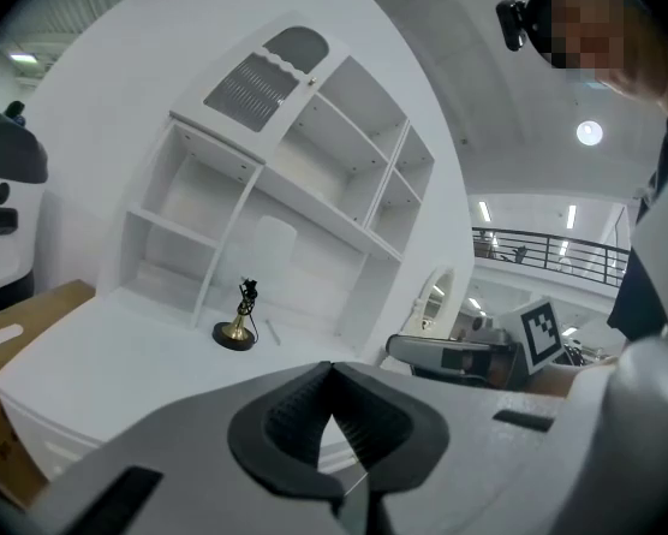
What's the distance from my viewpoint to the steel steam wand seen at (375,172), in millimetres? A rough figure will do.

not in the image

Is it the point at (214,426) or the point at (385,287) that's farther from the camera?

the point at (385,287)

